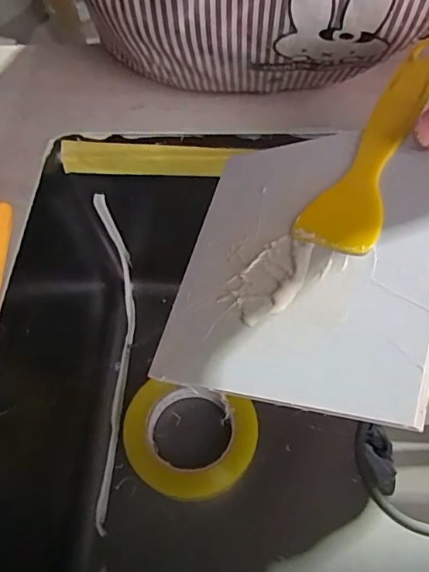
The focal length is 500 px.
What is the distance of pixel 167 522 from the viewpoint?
1.486 feet

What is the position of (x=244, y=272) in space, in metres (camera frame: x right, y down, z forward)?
(0.016, -0.007, 0.270)

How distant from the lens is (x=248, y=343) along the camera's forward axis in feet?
0.812

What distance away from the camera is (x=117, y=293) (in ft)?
1.773

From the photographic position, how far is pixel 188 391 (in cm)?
49.1

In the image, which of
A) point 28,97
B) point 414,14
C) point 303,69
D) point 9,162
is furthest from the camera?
point 28,97

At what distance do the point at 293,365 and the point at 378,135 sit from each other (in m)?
0.125

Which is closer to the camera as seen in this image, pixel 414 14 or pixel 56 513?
pixel 414 14

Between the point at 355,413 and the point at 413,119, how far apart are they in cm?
14.7

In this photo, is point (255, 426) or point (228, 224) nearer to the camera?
point (228, 224)

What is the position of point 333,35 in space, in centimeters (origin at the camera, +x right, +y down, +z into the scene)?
(6.8, -14.2, 28.6)

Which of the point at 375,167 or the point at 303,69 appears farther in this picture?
the point at 303,69

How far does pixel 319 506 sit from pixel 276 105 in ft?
1.157

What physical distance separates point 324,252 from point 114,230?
292 millimetres

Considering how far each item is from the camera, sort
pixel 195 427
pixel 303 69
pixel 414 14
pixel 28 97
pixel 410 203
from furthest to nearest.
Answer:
pixel 195 427 > pixel 28 97 > pixel 303 69 > pixel 414 14 > pixel 410 203

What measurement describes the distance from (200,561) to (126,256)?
0.966 ft

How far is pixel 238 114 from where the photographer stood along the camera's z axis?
15.94 inches

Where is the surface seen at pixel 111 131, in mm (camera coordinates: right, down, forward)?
(-83, -124, 408)

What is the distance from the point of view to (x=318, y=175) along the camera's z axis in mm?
269

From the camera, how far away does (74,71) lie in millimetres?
432

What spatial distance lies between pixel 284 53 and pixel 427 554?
41.9 cm

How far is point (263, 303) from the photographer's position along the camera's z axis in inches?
9.93

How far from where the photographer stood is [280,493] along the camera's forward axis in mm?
458
